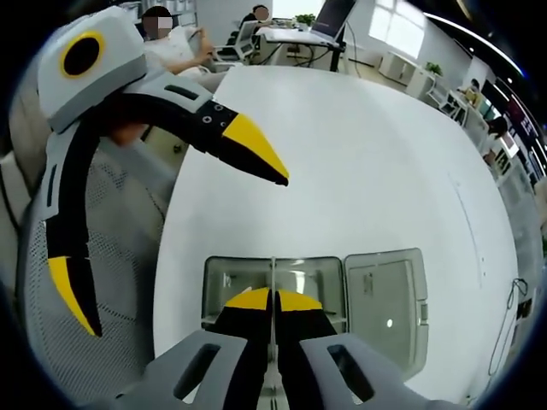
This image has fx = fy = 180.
Guess how far the spot at pixel column 327, row 194 is from the lens. Answer in cm. Round it. Number only.
23
what is distance of the spot at pixel column 366, row 162 to the camera
Answer in cm. Round it. Number only.
26
Find the distance between the spot at pixel column 210, row 290 and the spot at pixel column 327, row 194. Answer in cm. Round it. Number only.
18
